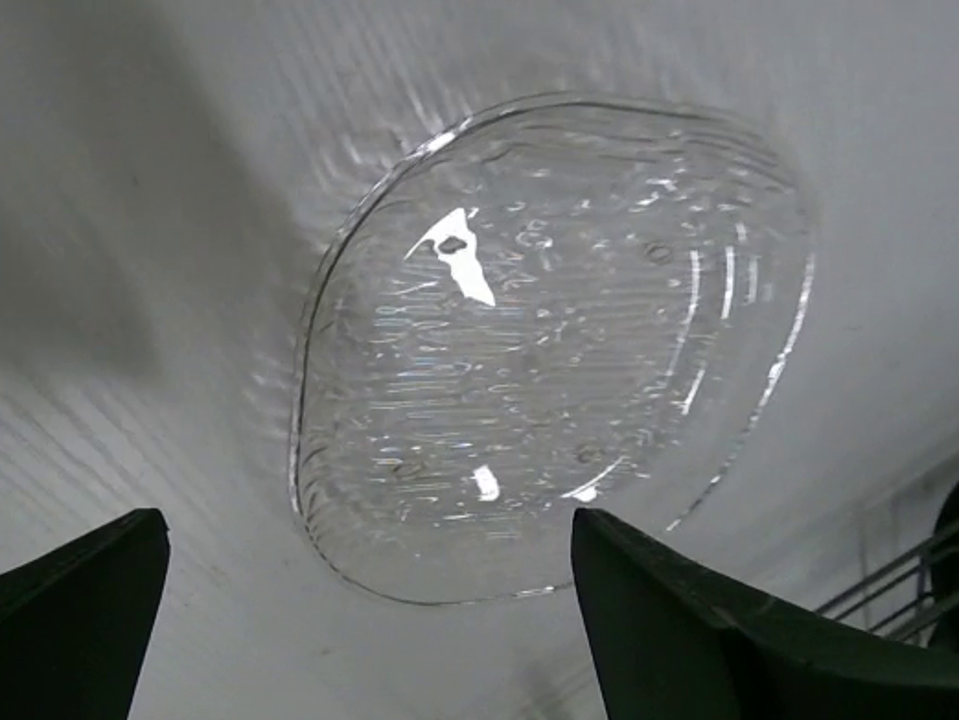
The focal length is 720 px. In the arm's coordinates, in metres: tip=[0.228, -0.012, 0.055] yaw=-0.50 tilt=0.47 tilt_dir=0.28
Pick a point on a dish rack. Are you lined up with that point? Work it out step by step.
Dish rack: at (891, 599)
Spot straight below the gripper: (306, 415)
Error right in the picture ≈ 0.286 m
Error up in the picture ≈ -0.161 m
Picture right, in the arm's axes = (cos(yaw), sin(yaw)) = (cos(-0.50), sin(-0.50)) = (0.878, -0.479)
Picture up, in the arm's axes = (-sin(yaw), cos(yaw)) = (0.479, 0.878)
Move = error right · picture right + error up · picture up = 0.286 · (0.878, -0.479) + (-0.161) · (0.479, 0.878) = (0.174, -0.278) m
New position = tip + move = (0.228, -0.012) + (0.174, -0.278) = (0.402, -0.290) m
Distance to move = √(0.174² + (-0.278)²) = 0.328 m
Lined up (within 0.02 m)? 0.328 ≥ 0.02, so no
